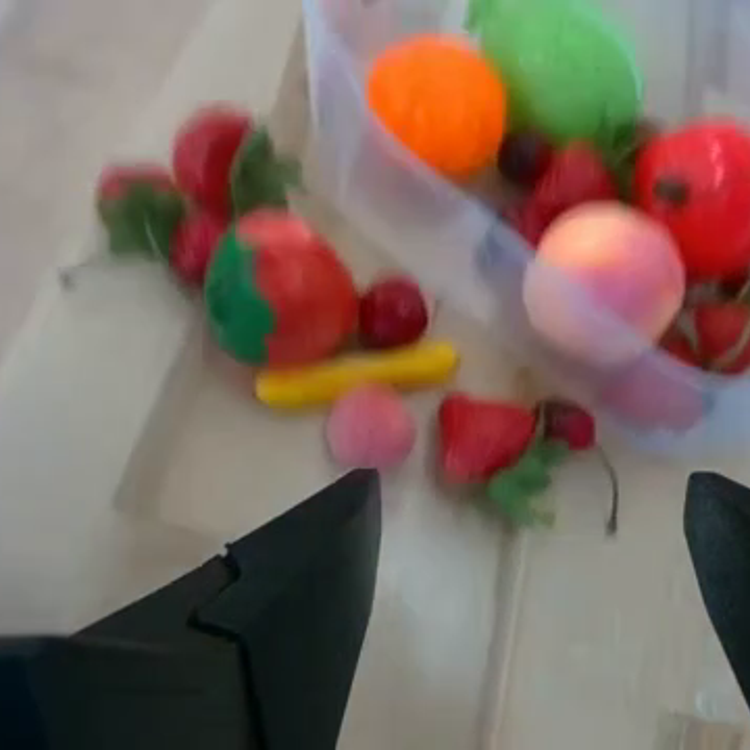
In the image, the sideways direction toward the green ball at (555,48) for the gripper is right.
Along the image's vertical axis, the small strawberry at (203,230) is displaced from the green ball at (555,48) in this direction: down.
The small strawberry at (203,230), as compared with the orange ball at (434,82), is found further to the left in the image.
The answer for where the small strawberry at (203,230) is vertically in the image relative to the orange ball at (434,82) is down.
